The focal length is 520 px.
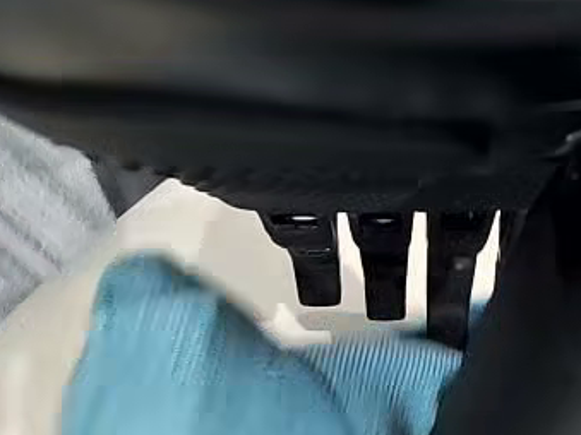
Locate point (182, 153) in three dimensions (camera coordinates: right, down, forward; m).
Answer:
(-0.013, -0.008, 0.071)

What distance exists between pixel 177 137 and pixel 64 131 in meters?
0.013

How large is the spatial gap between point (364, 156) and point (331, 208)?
28 millimetres

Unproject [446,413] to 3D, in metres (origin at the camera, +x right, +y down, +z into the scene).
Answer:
(0.023, 0.030, 0.074)

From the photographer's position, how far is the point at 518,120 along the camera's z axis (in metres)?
0.056

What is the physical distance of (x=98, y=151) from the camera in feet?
0.244

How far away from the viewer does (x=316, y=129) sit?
0.063 metres

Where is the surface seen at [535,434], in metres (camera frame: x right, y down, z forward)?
(0.028, 0.025, 0.054)

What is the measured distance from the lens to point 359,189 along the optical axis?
8.1cm

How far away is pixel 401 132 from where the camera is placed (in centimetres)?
6.1

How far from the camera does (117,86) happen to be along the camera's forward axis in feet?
0.205

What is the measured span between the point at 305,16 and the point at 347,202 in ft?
0.138

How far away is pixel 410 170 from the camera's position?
7.0 cm

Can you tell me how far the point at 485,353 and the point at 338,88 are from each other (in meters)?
0.039

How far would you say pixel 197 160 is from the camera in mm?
72

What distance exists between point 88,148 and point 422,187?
1.76 inches

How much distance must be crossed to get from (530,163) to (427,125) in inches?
0.73

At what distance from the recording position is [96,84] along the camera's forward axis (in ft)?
0.206
